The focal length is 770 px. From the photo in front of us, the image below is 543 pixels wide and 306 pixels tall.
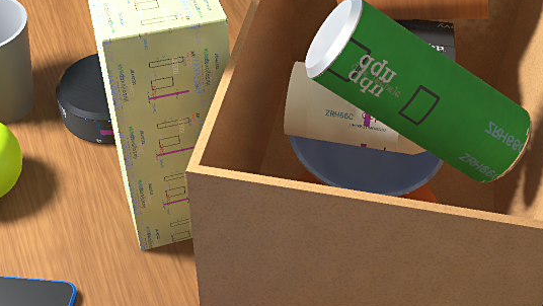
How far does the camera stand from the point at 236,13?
2.535 ft

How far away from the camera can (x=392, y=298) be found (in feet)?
1.462

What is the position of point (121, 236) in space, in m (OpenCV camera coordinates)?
(-0.112, 0.062, 0.582)

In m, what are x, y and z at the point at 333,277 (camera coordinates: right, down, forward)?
(0.036, 0.071, 0.442)

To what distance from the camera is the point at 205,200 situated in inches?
16.31

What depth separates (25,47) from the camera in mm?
626

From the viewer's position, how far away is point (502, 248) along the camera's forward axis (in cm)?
39.3

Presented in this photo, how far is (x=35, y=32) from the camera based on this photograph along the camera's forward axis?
0.746 meters

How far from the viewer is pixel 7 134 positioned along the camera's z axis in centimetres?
58.4

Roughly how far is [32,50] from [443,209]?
18.83 inches

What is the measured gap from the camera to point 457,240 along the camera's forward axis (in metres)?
0.396

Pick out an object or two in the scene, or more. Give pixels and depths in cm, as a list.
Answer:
- box (158, 83): 46.4 cm
- can (417, 91): 42.0 cm
